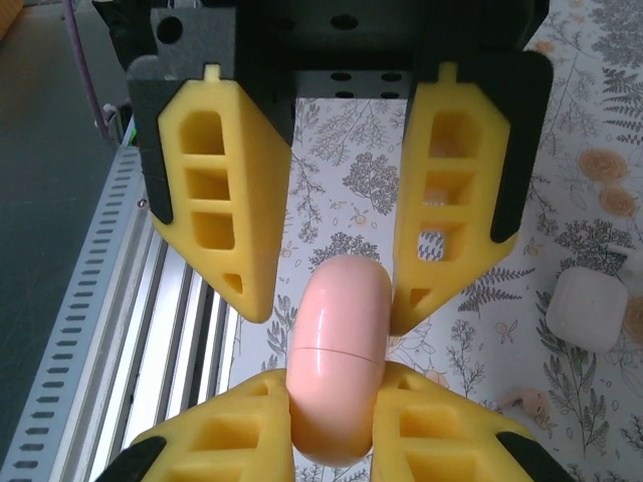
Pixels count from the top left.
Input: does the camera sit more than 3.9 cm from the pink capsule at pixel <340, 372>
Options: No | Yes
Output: Yes
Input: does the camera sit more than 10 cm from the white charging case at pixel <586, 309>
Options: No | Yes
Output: Yes
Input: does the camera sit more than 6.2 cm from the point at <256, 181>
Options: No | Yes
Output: Yes
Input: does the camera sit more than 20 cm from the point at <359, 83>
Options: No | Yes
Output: No
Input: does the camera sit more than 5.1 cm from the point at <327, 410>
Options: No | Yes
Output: Yes
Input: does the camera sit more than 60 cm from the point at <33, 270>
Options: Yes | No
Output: No
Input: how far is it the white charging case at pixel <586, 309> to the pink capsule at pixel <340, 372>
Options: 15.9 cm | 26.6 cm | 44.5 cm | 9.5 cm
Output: 26.6 cm
